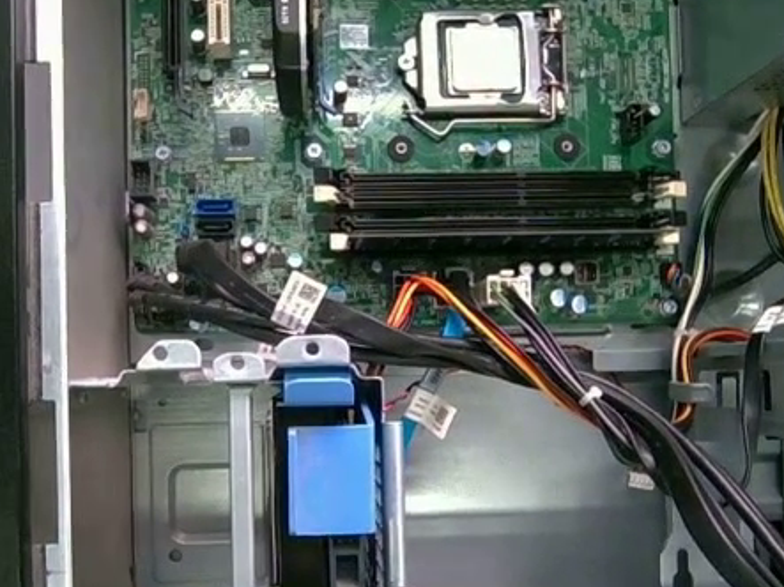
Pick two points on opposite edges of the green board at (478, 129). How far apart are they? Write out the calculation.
Actual size ~ 24.3 cm
Endpoints: (131, 129), (671, 129)
Size in pixels = 671 - 131 = 540 px
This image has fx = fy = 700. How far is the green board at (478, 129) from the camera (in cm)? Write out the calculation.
Depth = focal length * actual size / size in pixels = 700 * 24.3 / 540 = 31.5 cm
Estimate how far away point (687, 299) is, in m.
0.310
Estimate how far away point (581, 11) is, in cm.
31.5
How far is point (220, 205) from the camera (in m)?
0.303
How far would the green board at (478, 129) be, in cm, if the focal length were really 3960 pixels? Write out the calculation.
Depth = focal length * actual size / size in pixels = 3960 * 24.3 / 540 = 178.2 cm
